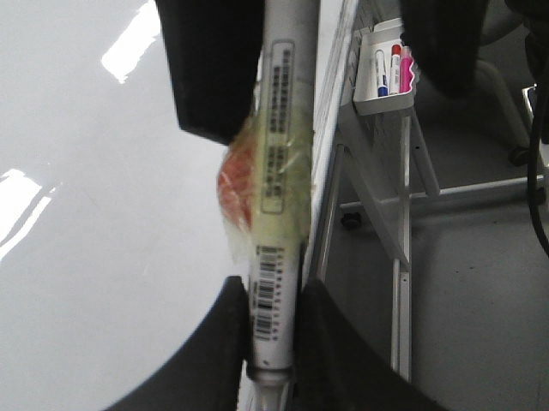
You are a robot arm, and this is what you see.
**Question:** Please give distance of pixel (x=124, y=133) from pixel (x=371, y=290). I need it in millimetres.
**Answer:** 864 millimeters

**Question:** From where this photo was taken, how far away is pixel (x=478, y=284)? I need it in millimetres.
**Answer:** 1119 millimeters

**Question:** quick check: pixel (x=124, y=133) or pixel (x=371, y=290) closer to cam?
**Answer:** pixel (x=124, y=133)

